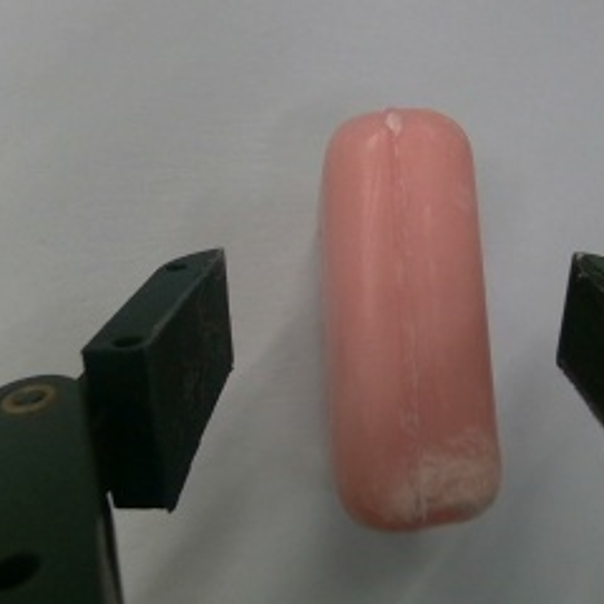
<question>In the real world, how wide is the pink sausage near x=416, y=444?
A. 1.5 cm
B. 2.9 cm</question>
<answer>B. 2.9 cm</answer>
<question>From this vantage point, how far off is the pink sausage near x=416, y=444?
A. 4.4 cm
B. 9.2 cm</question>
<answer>B. 9.2 cm</answer>
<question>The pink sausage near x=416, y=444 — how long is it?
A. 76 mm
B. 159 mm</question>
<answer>A. 76 mm</answer>
